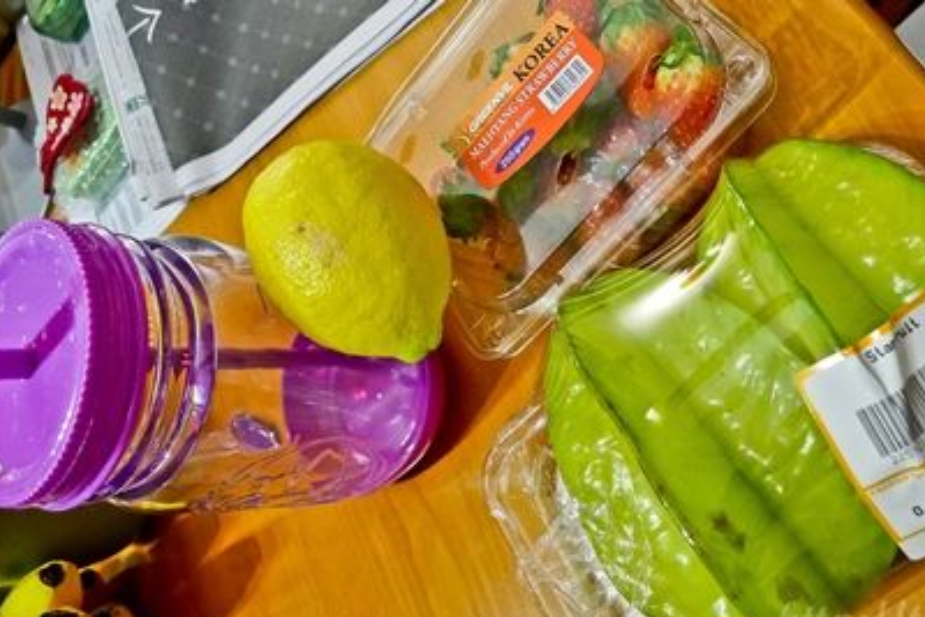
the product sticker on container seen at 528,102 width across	1.2in
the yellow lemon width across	2.5in
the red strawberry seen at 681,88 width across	1.4in
